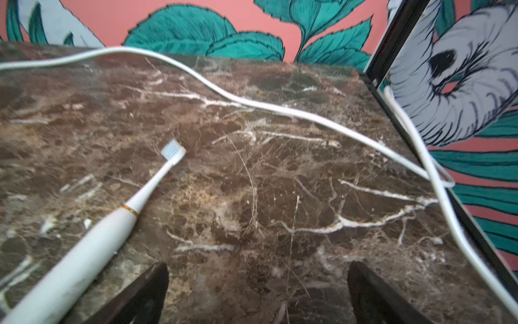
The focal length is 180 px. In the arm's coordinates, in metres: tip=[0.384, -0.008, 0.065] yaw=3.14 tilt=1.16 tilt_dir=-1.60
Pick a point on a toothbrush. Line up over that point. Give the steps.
Toothbrush: at (44, 306)
Spot straight below the gripper: (252, 289)
Offset right in the picture ≈ -0.134 m
Offset up in the picture ≈ -0.012 m
Picture right, in the arm's axes = (cos(yaw), sin(yaw)) = (cos(3.14), sin(3.14)) = (-1.000, 0.002)
Picture up, in the arm's axes = (-sin(yaw), cos(yaw)) = (-0.002, -1.000)
Move = offset right × picture right + offset up × picture up = -0.134 × (-1.000, 0.002) + (-0.012) × (-0.002, -1.000) = (0.134, 0.012) m
Goal = tip + move = (0.384, -0.008) + (0.134, 0.012) = (0.518, 0.004) m
Length of the move = √(0.134² + 0.012²) = 0.135 m
Lined up before moving (within 0.02 m)? 0.135 ≥ 0.02, so no
